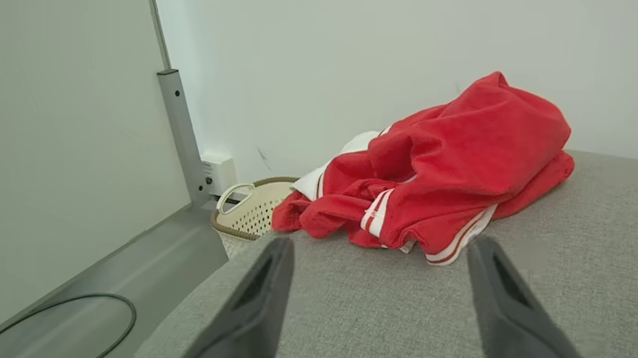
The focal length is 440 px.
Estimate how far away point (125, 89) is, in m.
0.773
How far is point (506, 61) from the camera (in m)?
0.655
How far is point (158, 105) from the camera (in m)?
0.837
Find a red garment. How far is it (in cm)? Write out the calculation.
Pixel: (469, 159)
Endpoints: (348, 235), (561, 113)
Size in the image = √((561 - 348)² + (235 - 113)²) = 245 px
Actual size ≈ 19.5 cm
Depth = focal length · actual size / size in the image = 440 · 19.5 / 245 = 35.0 cm
